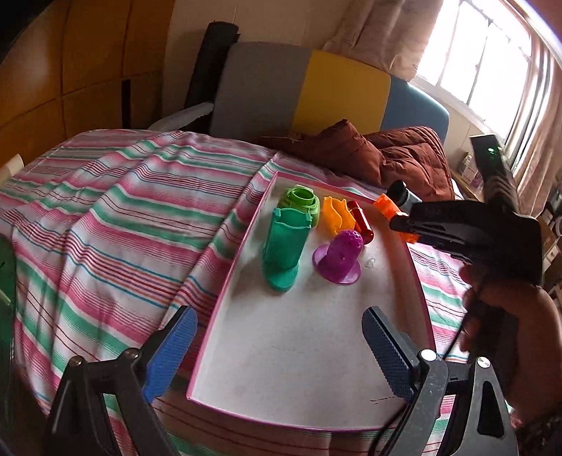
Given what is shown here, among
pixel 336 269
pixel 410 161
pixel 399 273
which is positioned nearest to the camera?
pixel 336 269

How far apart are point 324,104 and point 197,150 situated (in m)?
0.680

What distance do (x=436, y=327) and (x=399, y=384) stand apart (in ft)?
0.676

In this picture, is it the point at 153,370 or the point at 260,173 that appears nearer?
the point at 153,370

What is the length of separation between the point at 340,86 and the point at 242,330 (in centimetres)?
99.7

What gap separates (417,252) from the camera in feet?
1.003

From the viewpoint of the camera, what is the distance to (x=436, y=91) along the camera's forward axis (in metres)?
0.920

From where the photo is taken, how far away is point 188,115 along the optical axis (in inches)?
28.08

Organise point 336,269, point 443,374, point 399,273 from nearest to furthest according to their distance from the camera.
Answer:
point 443,374, point 336,269, point 399,273

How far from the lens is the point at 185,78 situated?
3.373ft

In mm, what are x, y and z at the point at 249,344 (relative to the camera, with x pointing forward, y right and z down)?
(151, -25, 89)

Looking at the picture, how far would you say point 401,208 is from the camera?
0.385m

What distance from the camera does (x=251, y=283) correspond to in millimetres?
197

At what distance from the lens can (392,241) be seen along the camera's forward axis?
28.1 centimetres

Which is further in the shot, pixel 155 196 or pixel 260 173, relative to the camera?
pixel 260 173

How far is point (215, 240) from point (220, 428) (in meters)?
0.172

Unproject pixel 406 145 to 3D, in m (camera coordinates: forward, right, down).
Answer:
(0.589, 0.398, -0.271)

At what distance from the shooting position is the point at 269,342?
0.157 meters

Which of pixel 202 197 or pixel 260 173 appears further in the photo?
pixel 260 173

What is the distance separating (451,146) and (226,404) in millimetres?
1666

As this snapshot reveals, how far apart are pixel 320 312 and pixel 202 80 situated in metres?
1.158

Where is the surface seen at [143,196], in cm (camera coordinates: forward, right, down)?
(27.1, -19.6, -4.8)

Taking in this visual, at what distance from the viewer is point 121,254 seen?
0.627 feet
